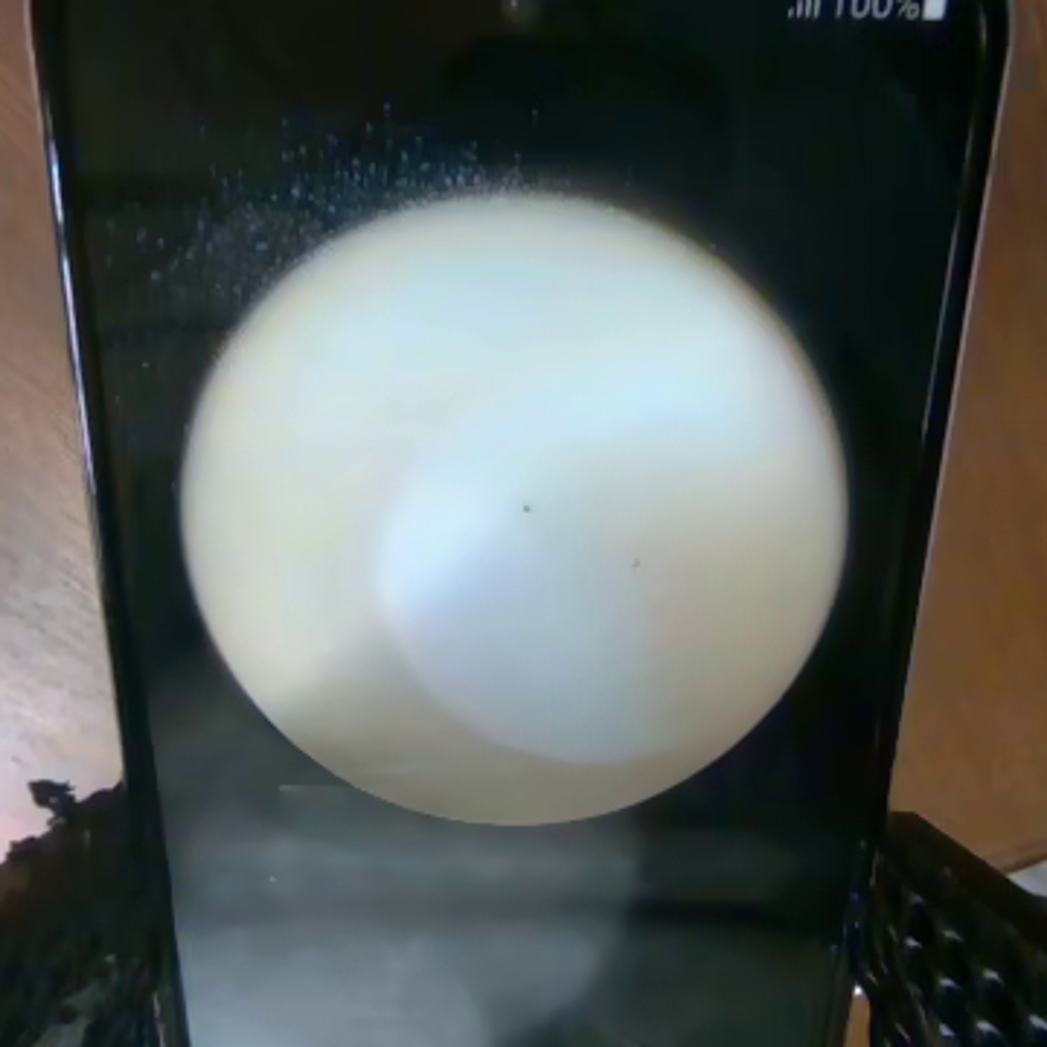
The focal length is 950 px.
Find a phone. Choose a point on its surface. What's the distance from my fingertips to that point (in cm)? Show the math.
Where the fingertips would meet: at (515, 859), depth ≈ 9.5 cm
Phone: at (772, 126), depth ≈ 7.1 cm
Forward = object depth − fingertip depth = 7.1 − 9.5 = -2.4 cm
Right of the fingertips ≈ 2.0 cm
Down from the fingertips ≈ -6.4 cm
Distance = √(forward² + right² + down²) = √((-2.4)² + 2.0² + (-6.4)²) = 7.1 cm
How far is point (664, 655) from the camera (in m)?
0.08
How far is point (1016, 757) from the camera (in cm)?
40.5
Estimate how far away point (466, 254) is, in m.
0.07
